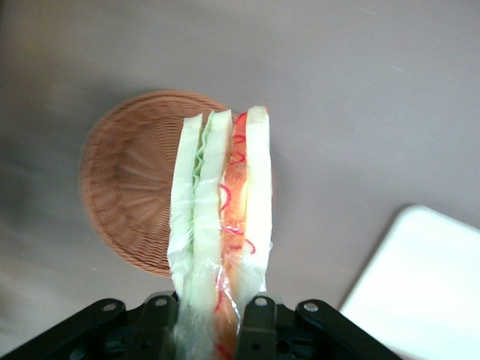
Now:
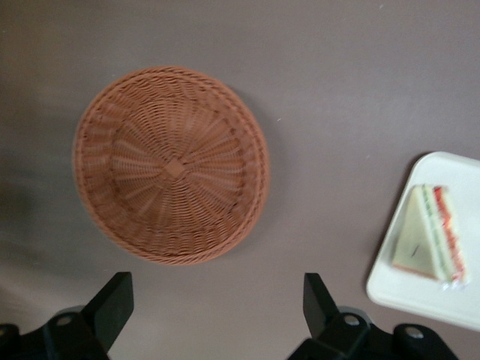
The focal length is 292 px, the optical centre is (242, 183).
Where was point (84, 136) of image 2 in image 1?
[96, 144]
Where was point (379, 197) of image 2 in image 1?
[363, 238]
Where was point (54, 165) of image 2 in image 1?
[56, 162]
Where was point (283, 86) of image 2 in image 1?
[295, 125]
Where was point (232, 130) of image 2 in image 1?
hidden
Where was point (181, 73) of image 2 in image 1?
[202, 102]
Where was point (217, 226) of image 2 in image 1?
hidden
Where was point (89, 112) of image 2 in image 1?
[103, 123]
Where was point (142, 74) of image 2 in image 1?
[164, 97]
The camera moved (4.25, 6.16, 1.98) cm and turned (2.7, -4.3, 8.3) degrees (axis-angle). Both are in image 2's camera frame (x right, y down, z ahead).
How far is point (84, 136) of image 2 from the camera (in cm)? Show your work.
Same point in image 1: (96, 144)
Lens distortion: small
Without the rotation = (96, 144) rotated by (-2.7, 4.3, -8.3) degrees = (120, 178)
Disparity in y = 178 − 136 = 42 px
Pixels from centre = 178 − 183 = -5 px
Depth = (focal length × move down − pixels from centre × move ahead) / disparity = (292 × 6.16 − (-5) × 1.98) / 42 = (1798.72 − (-9.9)) / 42 = 1808.62 / 42 = 43.1 cm
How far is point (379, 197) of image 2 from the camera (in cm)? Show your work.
Same point in image 1: (363, 238)
Lens distortion: small
Without the rotation = (363, 238) rotated by (-2.7, 4.3, -8.3) degrees = (399, 234)
Disparity in y = 234 − 197 = 37 px
Pixels from centre = 234 − 183 = 51 px
Depth = (focal length × move down − pixels from centre × move ahead) / disparity = (292 × 6.16 − 51 × 1.98) / 37 = (1798.72 − 100.98) / 37 = 1697.74 / 37 = 45.9 cm
